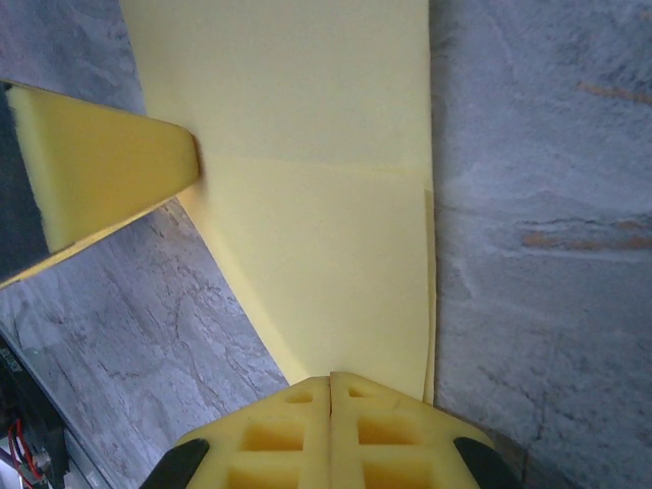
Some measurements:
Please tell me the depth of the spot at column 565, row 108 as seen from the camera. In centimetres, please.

5 centimetres.

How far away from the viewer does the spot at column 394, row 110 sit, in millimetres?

69 millimetres.

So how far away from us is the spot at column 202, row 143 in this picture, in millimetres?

107 millimetres.

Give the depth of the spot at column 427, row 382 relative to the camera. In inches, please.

3 inches.

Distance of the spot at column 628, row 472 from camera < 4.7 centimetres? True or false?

False.

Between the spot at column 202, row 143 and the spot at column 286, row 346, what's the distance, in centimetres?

6 centimetres.

